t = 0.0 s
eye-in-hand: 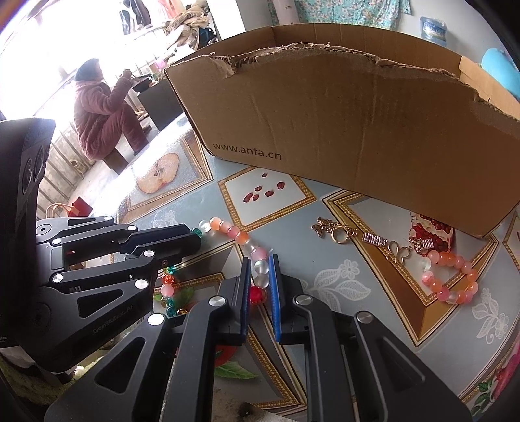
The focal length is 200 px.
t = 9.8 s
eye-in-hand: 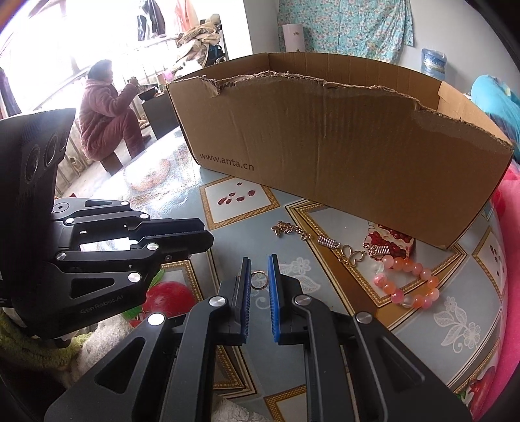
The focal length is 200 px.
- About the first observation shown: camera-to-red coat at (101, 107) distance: 82.5cm.
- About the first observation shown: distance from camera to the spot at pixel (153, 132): 144.9cm.
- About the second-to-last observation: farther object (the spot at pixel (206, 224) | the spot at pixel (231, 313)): The spot at pixel (206, 224).
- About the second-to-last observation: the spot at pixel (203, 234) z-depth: 16.7cm.
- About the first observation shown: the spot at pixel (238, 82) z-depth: 11.3cm.
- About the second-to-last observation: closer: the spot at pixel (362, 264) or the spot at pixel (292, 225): The spot at pixel (362, 264).
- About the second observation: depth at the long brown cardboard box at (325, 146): 13.1cm.
